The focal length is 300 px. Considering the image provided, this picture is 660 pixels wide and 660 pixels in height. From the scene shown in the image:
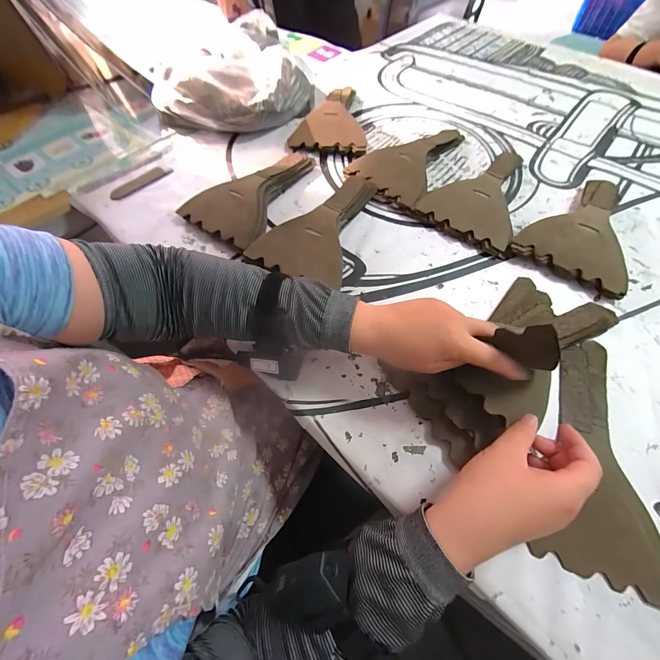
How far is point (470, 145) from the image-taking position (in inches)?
24.45

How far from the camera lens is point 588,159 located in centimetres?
59.9

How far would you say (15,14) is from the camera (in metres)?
0.621

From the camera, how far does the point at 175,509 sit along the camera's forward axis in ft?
0.774

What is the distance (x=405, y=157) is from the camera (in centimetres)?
54.5

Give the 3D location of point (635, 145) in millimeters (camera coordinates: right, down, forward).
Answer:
(652, -393, 637)

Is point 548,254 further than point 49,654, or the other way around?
point 548,254

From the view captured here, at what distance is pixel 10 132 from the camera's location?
65.5 centimetres

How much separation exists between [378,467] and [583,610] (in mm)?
206

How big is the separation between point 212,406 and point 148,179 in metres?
0.462

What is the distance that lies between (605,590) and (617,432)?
155mm

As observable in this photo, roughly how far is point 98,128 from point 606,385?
1.044 m

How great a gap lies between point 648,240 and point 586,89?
0.570m

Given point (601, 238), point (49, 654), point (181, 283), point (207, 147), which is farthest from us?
point (207, 147)

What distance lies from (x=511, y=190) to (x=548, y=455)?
1.590 feet

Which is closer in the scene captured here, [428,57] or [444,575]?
[444,575]

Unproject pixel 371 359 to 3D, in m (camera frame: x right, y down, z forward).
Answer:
(0.053, 0.037, 0.380)

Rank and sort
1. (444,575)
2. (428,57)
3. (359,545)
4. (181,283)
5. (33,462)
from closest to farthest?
(33,462) < (444,575) < (359,545) < (181,283) < (428,57)

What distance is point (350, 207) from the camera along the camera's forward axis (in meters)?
0.484

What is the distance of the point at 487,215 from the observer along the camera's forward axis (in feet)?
1.562

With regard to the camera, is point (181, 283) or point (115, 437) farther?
point (181, 283)

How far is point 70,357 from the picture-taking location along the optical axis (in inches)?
8.52

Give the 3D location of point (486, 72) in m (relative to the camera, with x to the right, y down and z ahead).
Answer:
(0.431, -0.709, 0.824)
